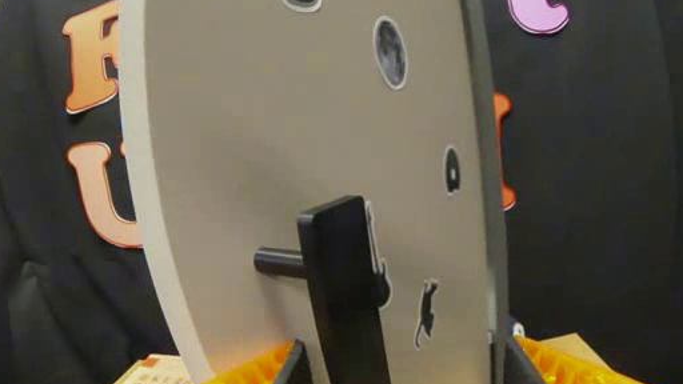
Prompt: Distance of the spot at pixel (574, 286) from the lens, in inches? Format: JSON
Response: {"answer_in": 35.2}

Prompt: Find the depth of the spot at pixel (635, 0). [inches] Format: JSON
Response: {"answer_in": 30.3}

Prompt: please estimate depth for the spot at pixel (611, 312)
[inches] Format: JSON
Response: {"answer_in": 34.9}

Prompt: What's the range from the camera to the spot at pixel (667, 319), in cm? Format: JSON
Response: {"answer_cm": 86.4}

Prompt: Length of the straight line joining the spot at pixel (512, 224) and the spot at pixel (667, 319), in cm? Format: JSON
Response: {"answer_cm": 56.3}

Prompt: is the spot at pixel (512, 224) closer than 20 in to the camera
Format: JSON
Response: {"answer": false}

